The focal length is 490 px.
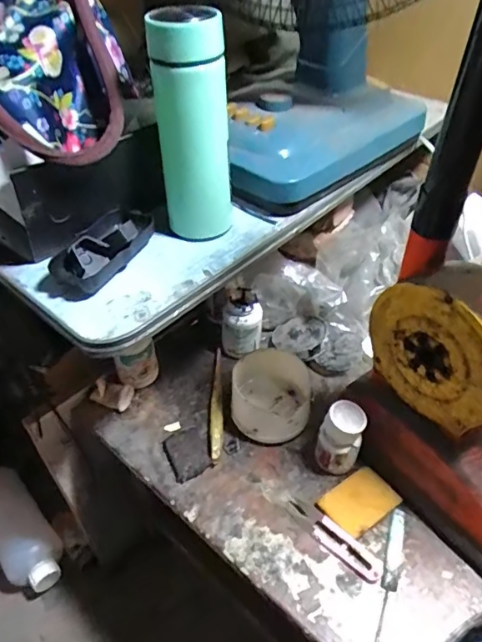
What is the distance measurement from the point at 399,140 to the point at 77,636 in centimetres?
86.3

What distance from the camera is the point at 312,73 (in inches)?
24.73

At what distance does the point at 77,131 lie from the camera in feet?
1.485

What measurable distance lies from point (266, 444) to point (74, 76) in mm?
411

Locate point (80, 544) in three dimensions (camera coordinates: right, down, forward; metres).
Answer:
(-0.262, 0.366, 0.807)

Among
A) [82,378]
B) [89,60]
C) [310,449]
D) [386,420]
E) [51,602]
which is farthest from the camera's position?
[51,602]

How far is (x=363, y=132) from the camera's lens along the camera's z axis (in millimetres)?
558

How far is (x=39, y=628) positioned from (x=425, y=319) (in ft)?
2.538

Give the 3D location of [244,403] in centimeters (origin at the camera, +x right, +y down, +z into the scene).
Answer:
(0.4, 8.7, 52.4)

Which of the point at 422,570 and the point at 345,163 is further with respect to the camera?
the point at 345,163

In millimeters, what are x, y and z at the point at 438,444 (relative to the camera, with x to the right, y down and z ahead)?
(180, 113, 452)

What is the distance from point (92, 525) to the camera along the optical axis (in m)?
0.721

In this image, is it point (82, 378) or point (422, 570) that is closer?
point (422, 570)

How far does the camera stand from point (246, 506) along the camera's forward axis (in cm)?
50.0

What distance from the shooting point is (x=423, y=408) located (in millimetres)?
453

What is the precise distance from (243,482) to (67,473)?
0.258 m

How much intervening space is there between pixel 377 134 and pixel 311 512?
16.48 inches

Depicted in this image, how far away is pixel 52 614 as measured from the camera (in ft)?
2.606

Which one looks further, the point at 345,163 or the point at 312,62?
the point at 312,62

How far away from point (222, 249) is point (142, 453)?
242 millimetres

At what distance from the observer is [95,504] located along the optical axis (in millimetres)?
704

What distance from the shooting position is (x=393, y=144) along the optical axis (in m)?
0.585

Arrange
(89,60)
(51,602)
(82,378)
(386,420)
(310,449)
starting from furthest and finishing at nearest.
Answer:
(51,602) → (82,378) → (310,449) → (386,420) → (89,60)
